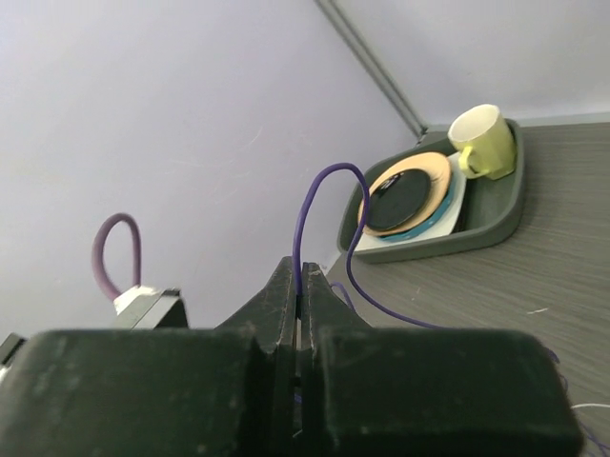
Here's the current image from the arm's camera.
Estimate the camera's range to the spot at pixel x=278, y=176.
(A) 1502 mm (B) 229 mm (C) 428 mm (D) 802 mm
(D) 802 mm
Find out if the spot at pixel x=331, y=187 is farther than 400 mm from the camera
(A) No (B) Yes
(B) Yes
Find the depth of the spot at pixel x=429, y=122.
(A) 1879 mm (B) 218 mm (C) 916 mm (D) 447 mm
(C) 916 mm
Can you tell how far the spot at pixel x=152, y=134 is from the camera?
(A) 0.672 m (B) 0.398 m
(A) 0.672 m
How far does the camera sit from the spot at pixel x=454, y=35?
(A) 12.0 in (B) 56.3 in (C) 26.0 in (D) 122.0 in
(C) 26.0 in
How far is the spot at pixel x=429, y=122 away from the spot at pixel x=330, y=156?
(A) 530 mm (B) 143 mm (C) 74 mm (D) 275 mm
(D) 275 mm
